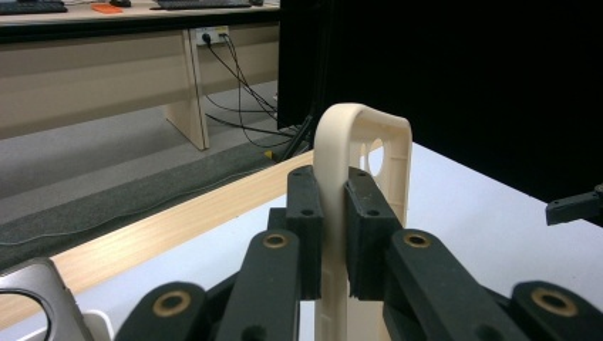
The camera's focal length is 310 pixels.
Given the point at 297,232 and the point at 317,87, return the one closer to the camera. The point at 297,232.
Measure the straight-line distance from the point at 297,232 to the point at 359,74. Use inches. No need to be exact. 54 inches.
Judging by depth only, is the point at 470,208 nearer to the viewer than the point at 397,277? No.
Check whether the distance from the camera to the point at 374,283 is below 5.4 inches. Yes.
